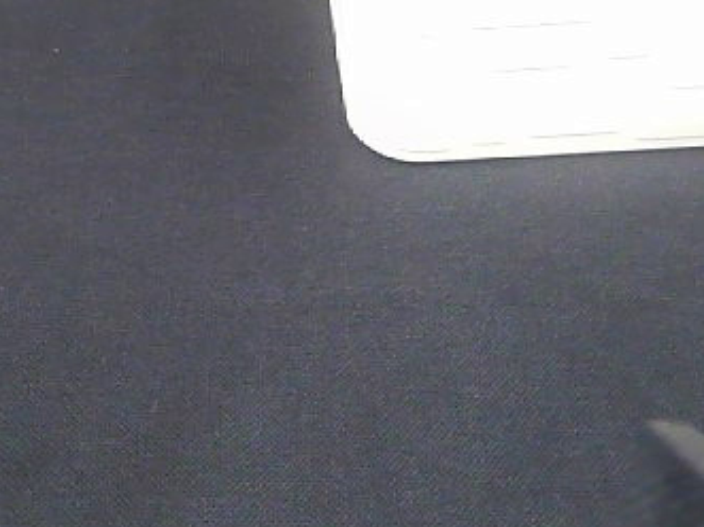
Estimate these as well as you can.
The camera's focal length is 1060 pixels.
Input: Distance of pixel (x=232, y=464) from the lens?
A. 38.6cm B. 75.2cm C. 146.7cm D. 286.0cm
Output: A. 38.6cm
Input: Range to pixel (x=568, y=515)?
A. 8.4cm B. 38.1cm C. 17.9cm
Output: B. 38.1cm
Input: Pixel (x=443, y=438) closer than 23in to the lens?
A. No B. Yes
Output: B. Yes
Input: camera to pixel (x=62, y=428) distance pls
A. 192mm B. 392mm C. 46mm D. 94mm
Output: B. 392mm
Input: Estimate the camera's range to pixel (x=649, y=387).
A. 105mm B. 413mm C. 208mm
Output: B. 413mm
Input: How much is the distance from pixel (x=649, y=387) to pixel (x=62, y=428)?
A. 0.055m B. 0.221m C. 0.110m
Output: B. 0.221m
